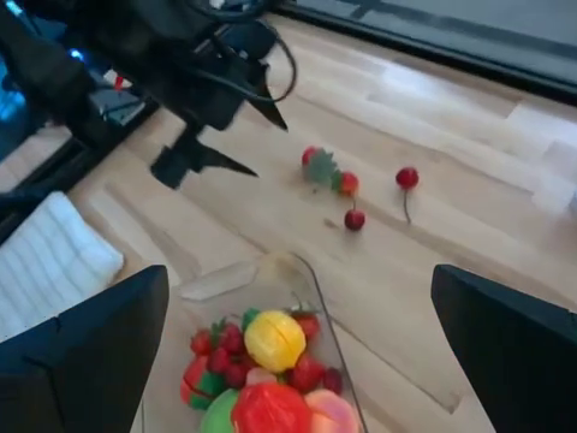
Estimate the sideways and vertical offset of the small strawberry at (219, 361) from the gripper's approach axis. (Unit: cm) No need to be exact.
It's 6 centimeters left and 20 centimeters down in the gripper's frame.

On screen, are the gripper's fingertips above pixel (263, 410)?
Yes.

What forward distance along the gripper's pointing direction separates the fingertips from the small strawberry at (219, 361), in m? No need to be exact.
Approximately 0.19 meters.

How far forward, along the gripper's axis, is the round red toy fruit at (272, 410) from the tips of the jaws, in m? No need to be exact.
Approximately 0.13 meters.

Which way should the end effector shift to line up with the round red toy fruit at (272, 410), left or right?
Left.

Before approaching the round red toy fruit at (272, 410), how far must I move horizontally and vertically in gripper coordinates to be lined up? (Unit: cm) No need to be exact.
1 centimeter left, 18 centimeters down.

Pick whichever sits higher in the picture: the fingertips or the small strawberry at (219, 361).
The fingertips are higher in the picture.

